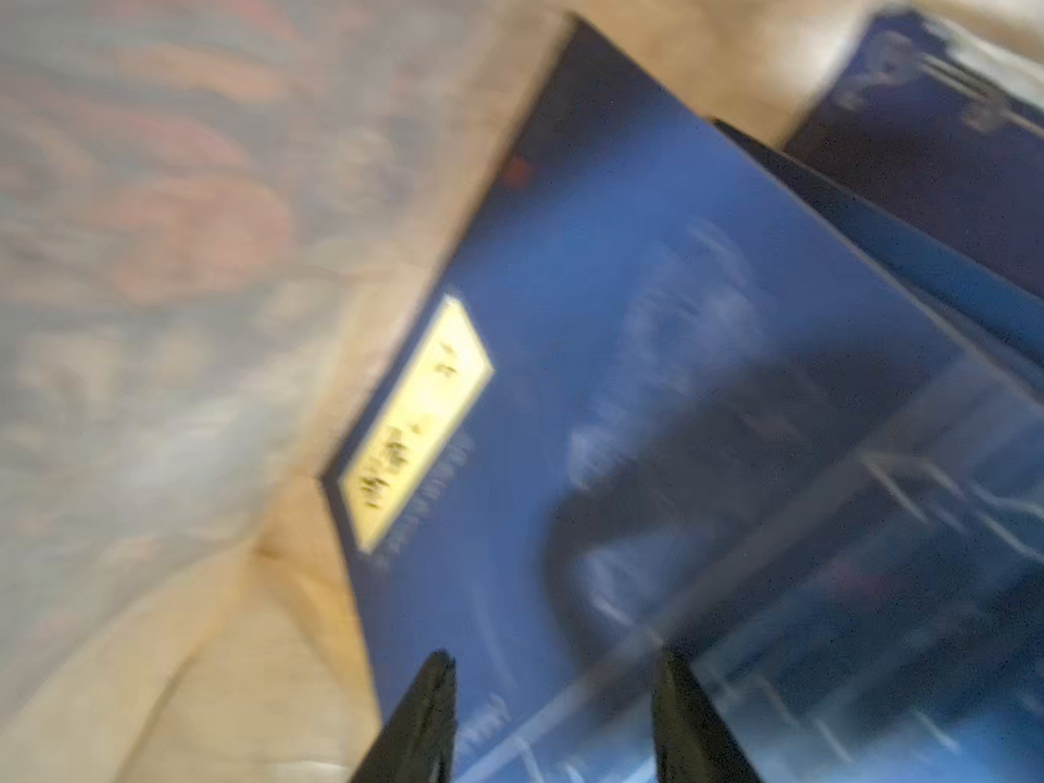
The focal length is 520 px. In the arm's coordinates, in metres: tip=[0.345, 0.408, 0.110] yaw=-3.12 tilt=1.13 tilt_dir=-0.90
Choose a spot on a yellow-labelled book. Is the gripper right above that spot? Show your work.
Yellow-labelled book: pixel (664, 370)
Spot straight below the gripper: (623, 670)
Offset right in the picture ≈ 0.017 m
Offset up in the picture ≈ 0.054 m
Picture right, in the arm's axes = (cos(yaw), sin(yaw)) = (cos(-3.12), sin(-3.12)) = (-1.000, -0.022)
Picture up, in the arm's axes = (-sin(yaw), cos(yaw)) = (0.022, -1.000)
Move = offset right × picture right + offset up × picture up = 0.017 × (-1.000, -0.022) + 0.054 × (0.022, -1.000) = (-0.016, -0.054) m
Target = tip + move = (0.345, 0.408) + (-0.016, -0.054) = (0.329, 0.354) m
Length of the move = √((-0.016)² + (-0.054)²) = 0.056 m
Lined up (within 0.02 m)? 0.056 ≥ 0.02, so no
